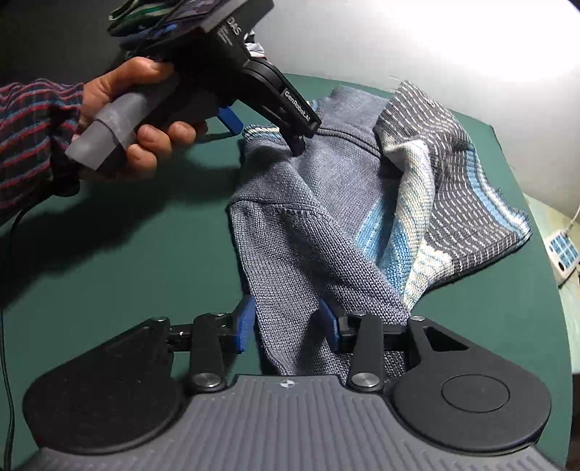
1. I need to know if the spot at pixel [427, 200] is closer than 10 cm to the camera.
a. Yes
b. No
b
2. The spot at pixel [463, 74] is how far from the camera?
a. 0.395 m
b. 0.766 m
a
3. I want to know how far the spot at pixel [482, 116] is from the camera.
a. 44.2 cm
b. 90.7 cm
a
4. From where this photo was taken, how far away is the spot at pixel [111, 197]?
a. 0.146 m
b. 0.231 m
b
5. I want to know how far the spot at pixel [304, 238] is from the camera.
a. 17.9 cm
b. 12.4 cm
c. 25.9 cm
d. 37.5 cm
a
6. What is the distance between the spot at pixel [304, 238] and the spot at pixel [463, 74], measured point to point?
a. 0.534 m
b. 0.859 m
a
